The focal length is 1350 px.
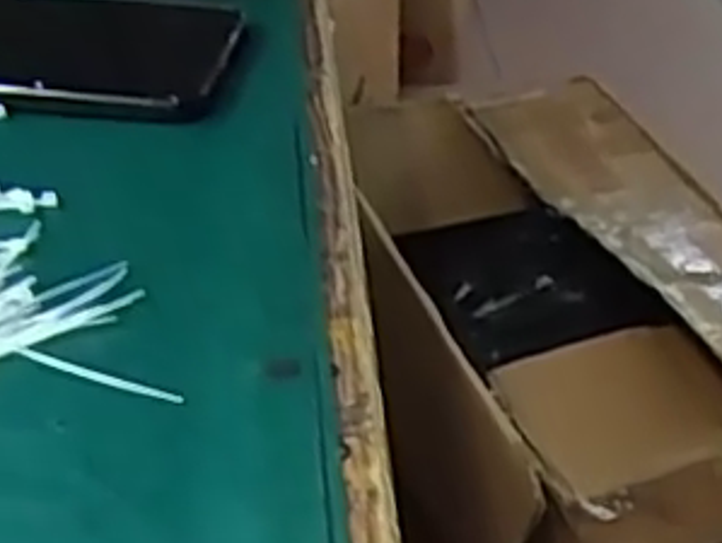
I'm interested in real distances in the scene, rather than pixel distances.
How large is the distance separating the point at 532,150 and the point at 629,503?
435mm

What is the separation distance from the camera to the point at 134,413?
1.237 feet

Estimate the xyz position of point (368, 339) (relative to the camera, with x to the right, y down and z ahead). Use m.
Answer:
(0.002, 0.020, 0.402)

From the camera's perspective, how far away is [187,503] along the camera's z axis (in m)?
0.35

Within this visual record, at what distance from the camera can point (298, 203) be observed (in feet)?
1.49

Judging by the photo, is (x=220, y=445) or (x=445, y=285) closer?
(x=220, y=445)

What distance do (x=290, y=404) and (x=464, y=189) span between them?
3.164ft

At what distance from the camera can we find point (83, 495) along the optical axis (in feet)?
1.17

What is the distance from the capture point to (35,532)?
0.35 meters

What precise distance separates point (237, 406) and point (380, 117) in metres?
0.93

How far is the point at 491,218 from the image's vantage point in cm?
135.1

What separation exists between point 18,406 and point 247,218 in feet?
0.33

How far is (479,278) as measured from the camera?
136.9 centimetres

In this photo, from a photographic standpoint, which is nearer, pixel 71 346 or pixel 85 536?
pixel 85 536

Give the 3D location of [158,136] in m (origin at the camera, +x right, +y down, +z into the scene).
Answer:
(-0.072, -0.048, 0.487)

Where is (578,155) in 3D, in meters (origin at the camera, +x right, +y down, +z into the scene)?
(0.210, -0.112, 1.297)

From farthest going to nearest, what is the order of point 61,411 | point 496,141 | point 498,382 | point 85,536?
point 496,141
point 498,382
point 61,411
point 85,536

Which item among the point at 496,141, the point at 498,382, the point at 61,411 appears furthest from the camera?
the point at 496,141

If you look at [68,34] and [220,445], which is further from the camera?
[68,34]

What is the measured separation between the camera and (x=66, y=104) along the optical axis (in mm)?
504

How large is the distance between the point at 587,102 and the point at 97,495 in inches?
43.73

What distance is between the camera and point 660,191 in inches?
49.22

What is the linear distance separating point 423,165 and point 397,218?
59 millimetres
